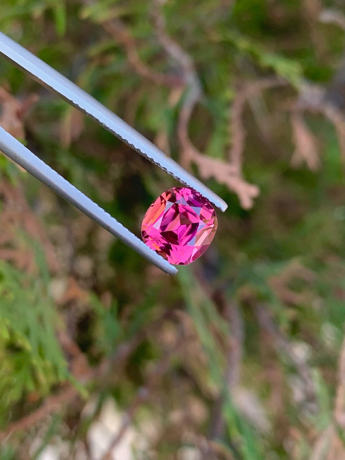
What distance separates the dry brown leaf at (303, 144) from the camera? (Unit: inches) About 5.4 in from the camera.
